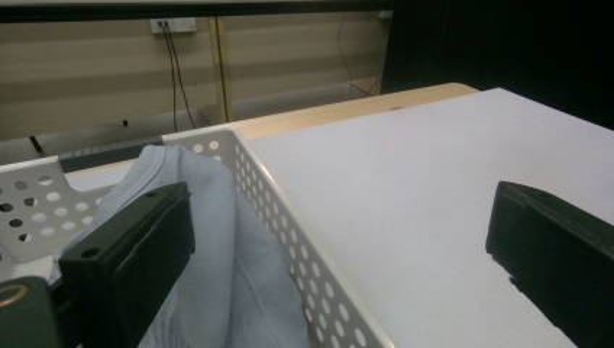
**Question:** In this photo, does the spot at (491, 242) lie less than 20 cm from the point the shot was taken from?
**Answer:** yes

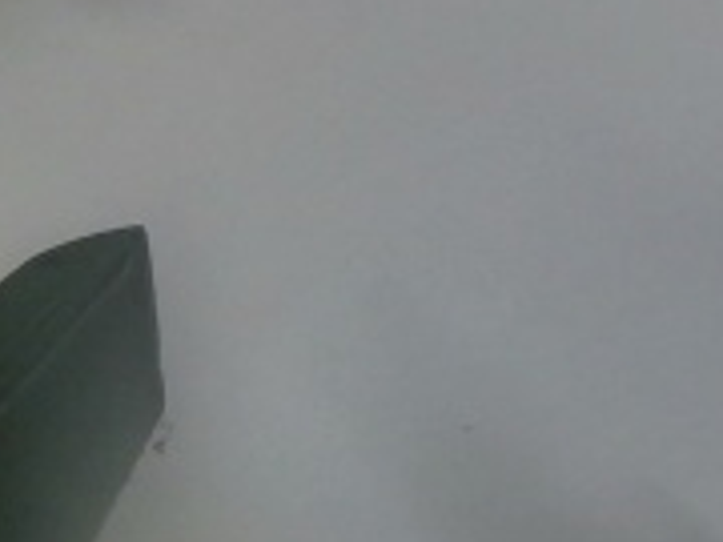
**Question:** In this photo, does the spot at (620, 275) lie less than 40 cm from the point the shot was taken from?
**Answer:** yes

